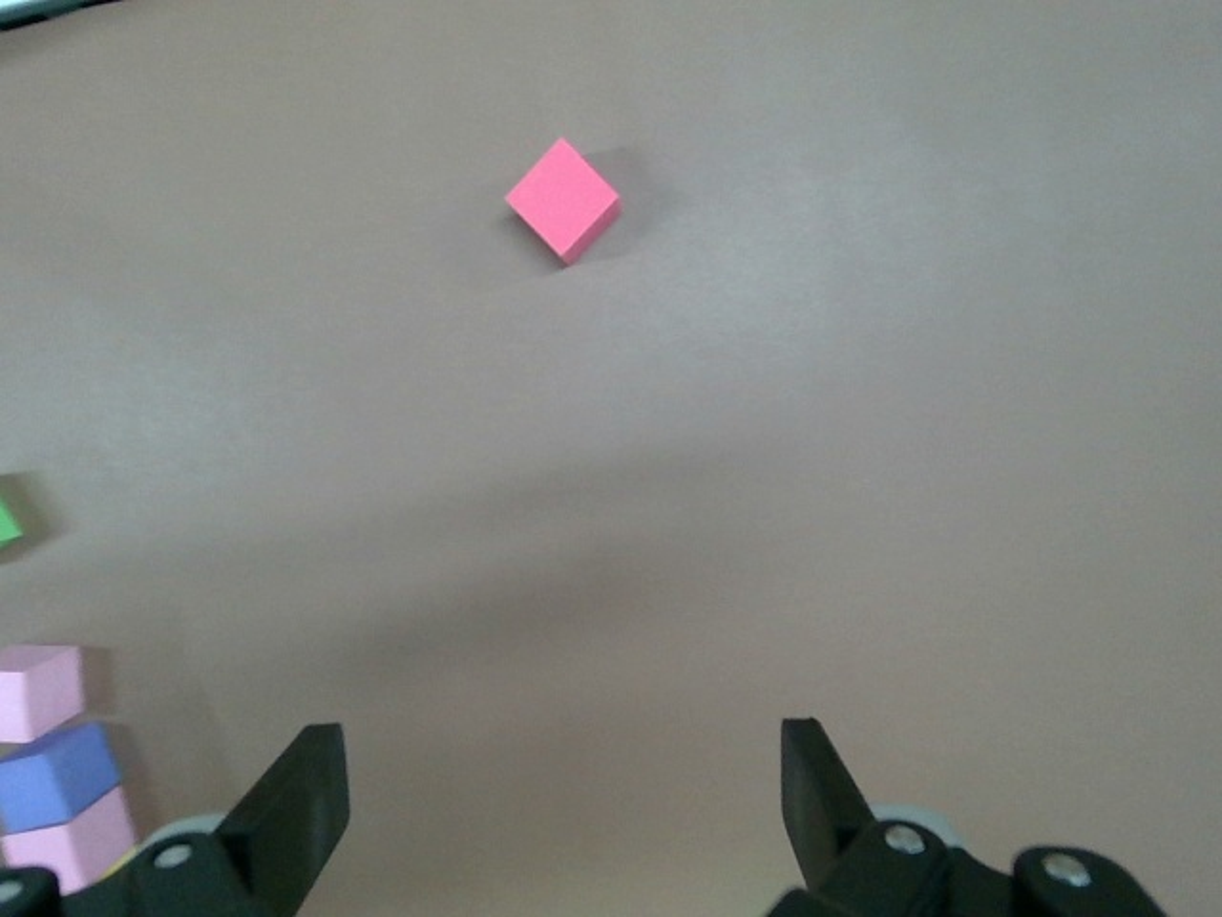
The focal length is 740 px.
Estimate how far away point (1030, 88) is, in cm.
54.9
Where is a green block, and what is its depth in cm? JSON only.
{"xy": [10, 530], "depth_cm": 63.6}
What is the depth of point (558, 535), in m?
0.630
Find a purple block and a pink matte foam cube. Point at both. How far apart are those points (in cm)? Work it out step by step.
Purple block: at (52, 778), depth ≈ 62.6 cm
Pink matte foam cube: at (566, 201), depth ≈ 52.3 cm
Gap across the image ≈ 63.8 cm
Depth gap = 62.6 − 52.3 = 10.3 cm
Distance = √(gap across the image² + depth gap²) = √(63.8² + 10.3²) = 64.6 cm
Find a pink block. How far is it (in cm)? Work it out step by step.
Location: (41, 677)
Edges: (42, 646), (42, 734)
Apparent span = 734 − 646 = 88 px
Actual span ≈ 7.7 cm
Distance = focal length × actual span / apparent span = 740 × 7.7 / 88 = 64.8 cm
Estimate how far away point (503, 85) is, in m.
0.576
